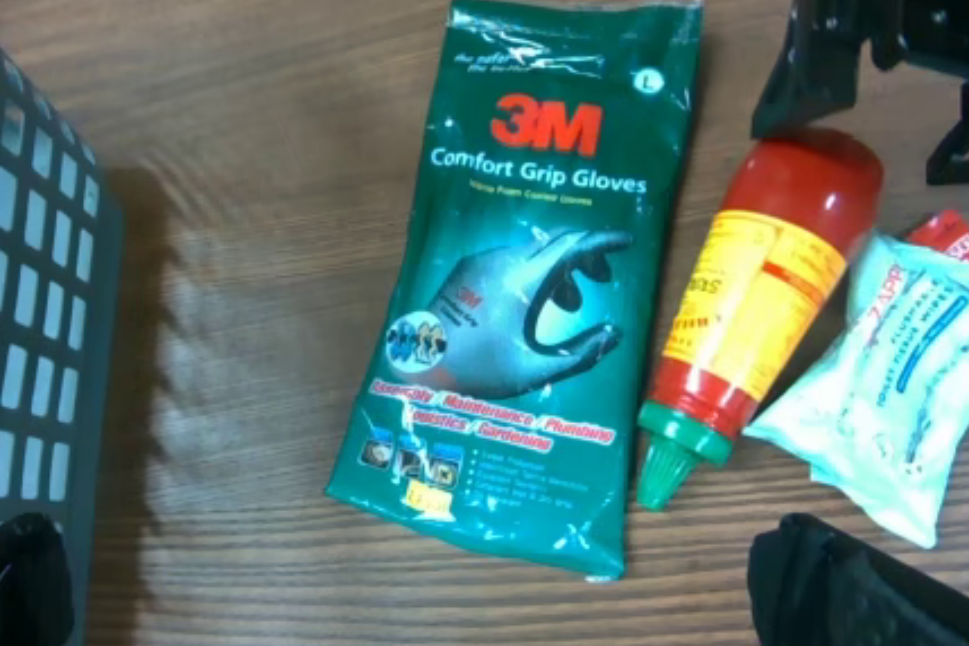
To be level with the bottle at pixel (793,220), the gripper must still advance twenty-one centimetres.
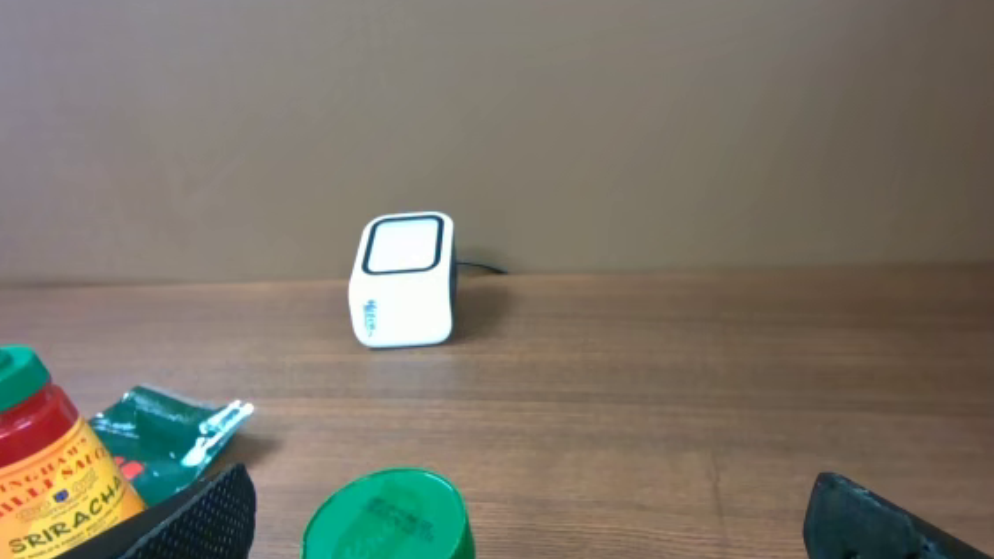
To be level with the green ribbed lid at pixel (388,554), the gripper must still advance eight centimetres.
